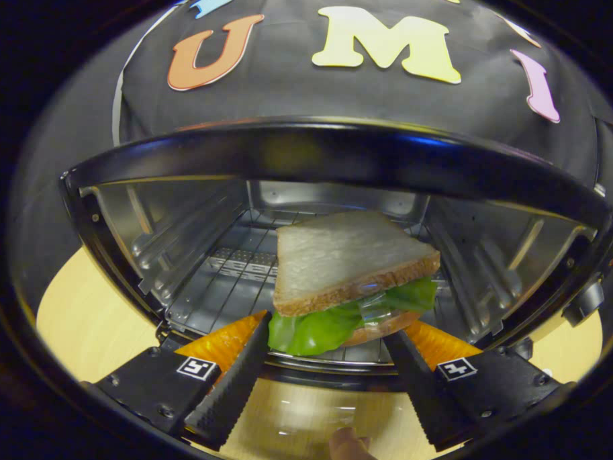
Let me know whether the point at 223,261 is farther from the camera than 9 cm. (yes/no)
yes
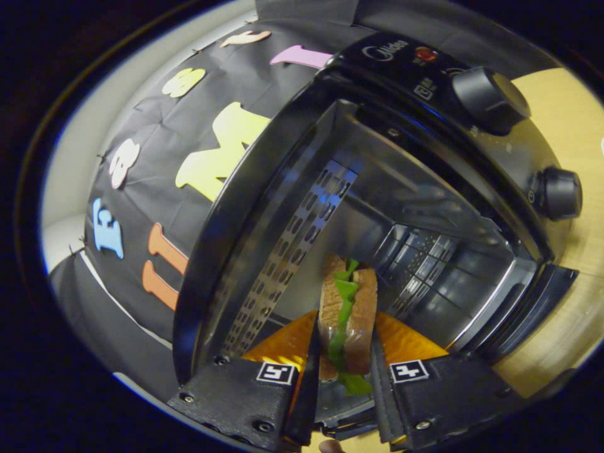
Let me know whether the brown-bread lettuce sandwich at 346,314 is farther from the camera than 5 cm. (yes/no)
yes
